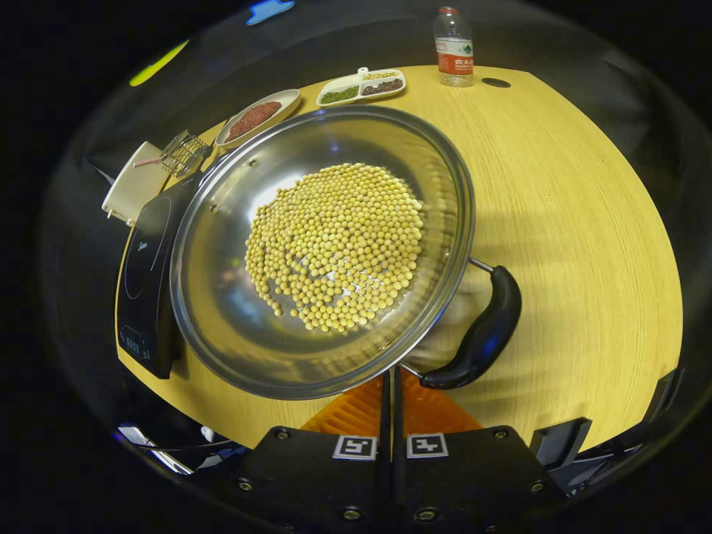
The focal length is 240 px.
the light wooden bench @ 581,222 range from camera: 15.2 cm
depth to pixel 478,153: 21.5 cm
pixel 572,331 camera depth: 12.9 cm
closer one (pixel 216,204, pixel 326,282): pixel 326,282
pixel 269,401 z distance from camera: 19.0 cm
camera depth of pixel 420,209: 18.4 cm
